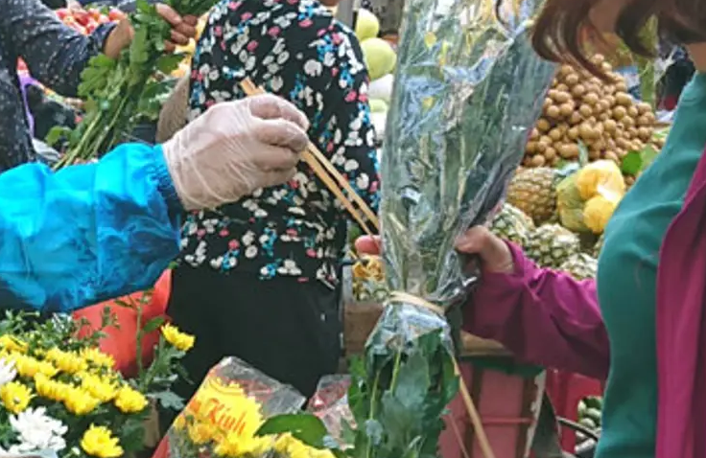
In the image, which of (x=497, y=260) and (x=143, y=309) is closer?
(x=497, y=260)

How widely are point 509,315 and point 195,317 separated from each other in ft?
5.86

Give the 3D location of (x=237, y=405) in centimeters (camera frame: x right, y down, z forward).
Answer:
(-23, 34, 248)

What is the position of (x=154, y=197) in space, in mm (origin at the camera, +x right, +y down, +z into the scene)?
(-225, -35, 1423)

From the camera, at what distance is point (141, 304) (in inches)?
132

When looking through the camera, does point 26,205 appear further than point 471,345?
No

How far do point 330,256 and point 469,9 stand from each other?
5.44 feet

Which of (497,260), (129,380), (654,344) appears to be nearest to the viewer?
(654,344)

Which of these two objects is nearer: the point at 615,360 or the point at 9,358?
the point at 615,360

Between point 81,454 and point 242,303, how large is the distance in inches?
35.5

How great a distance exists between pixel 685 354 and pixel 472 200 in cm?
58

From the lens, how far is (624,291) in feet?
4.47

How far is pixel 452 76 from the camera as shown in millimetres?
1753

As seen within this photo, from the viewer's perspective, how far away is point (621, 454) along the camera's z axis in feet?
4.57

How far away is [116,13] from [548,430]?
3627 mm

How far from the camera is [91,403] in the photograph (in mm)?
2543

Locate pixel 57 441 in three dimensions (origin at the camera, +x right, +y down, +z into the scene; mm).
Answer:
(-550, 395, 2329)

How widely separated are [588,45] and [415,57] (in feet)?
1.56

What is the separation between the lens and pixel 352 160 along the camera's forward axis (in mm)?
3133

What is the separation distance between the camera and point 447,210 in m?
1.71

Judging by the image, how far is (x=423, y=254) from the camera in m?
1.71

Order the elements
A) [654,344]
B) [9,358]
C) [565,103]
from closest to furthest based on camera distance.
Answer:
1. [654,344]
2. [9,358]
3. [565,103]

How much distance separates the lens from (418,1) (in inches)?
72.3
